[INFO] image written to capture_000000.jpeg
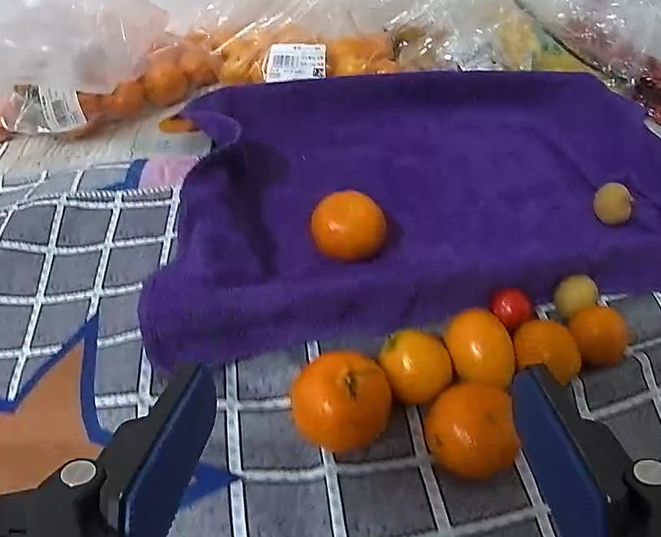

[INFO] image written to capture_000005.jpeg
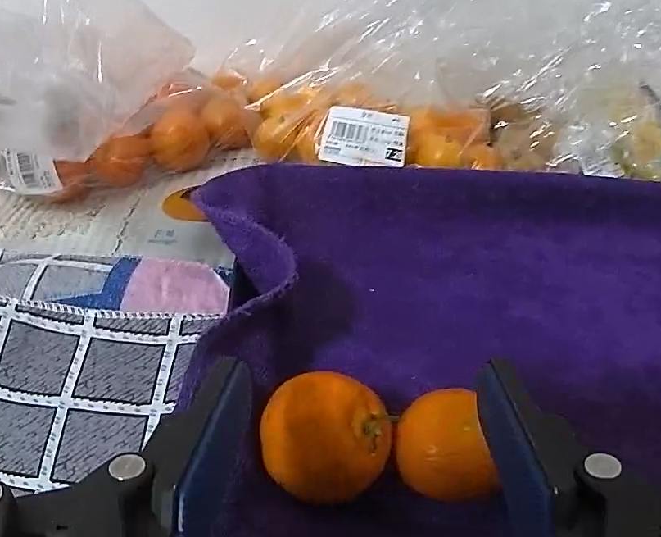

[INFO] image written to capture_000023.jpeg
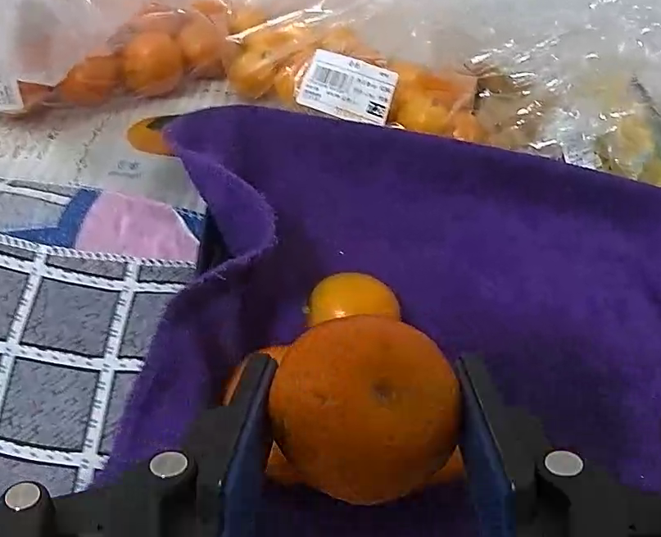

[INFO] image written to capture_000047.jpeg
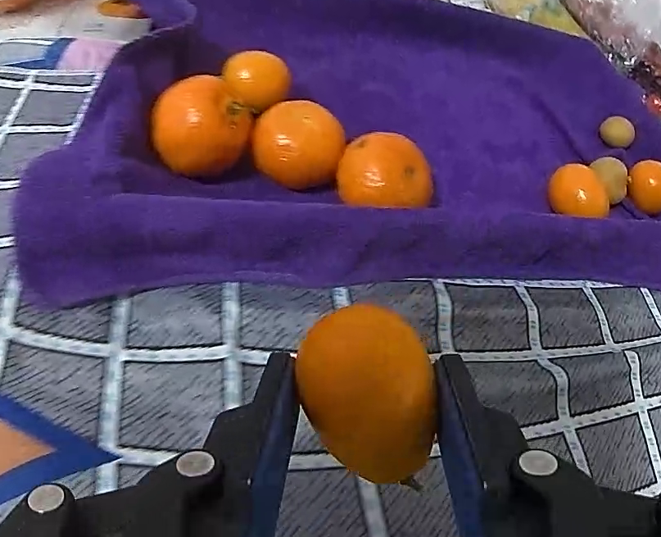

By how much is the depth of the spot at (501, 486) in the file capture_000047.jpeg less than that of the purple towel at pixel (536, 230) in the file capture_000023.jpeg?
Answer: 7.9in
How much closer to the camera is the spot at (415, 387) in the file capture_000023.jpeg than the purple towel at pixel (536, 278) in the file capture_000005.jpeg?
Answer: 5.9in
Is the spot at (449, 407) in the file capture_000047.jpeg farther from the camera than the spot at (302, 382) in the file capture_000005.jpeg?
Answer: no
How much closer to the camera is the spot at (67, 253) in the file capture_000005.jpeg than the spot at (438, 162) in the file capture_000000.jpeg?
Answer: 4.1in
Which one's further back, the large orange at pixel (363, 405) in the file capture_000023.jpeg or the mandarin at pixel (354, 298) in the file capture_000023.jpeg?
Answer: the mandarin
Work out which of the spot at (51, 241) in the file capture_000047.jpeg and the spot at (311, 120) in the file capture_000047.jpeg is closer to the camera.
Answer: the spot at (51, 241) in the file capture_000047.jpeg
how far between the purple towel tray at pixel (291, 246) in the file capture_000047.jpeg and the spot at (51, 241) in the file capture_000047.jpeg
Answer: 3.4in
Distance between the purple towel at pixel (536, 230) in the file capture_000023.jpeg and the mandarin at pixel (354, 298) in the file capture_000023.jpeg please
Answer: 5.8in
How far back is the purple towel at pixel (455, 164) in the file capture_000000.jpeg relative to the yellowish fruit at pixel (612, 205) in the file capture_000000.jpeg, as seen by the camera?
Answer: 2.3in
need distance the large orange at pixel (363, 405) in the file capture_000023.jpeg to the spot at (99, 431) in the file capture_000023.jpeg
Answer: 4.3in
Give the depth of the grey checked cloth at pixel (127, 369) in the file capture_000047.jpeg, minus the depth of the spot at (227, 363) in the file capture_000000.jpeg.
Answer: -3.3in
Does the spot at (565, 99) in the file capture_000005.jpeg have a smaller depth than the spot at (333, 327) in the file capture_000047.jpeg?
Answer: no
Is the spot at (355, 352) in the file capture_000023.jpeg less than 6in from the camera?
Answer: yes
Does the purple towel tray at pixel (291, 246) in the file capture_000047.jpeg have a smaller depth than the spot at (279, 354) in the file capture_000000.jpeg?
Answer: yes
